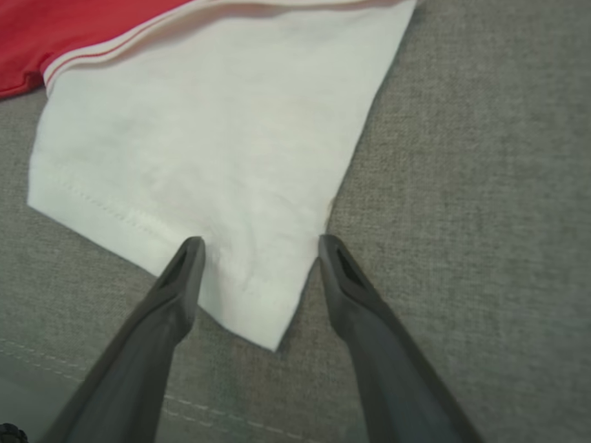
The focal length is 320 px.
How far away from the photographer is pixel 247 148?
4.34 inches

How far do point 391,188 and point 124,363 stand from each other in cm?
8.3

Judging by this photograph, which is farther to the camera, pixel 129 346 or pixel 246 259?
pixel 246 259

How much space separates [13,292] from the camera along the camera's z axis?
12.0 centimetres

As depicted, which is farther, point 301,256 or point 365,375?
point 301,256

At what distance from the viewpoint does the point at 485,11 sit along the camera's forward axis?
0.367 feet

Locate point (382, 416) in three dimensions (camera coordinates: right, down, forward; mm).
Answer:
(17, 38, 64)

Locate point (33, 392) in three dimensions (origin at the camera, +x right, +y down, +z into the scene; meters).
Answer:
(-0.101, 0.067, 0.108)

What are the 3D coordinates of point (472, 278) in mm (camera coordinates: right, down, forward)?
(45, 15, 89)

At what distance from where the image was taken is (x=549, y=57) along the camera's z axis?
0.336ft

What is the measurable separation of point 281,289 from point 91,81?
11.8cm

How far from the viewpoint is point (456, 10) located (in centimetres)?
11.4

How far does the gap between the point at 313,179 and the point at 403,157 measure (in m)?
0.027

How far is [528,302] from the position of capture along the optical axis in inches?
3.36

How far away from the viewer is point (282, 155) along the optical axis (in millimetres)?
107

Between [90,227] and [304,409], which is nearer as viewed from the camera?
[304,409]

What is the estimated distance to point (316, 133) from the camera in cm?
10.7

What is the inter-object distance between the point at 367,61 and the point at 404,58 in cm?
1.2

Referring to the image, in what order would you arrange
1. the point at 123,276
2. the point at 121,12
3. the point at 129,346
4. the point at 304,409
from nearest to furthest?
the point at 129,346 → the point at 304,409 → the point at 123,276 → the point at 121,12

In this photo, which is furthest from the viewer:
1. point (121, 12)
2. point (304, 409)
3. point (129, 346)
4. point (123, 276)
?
point (121, 12)

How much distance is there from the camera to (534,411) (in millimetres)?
80

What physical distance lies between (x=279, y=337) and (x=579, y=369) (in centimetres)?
7.2

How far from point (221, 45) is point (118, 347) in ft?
0.361
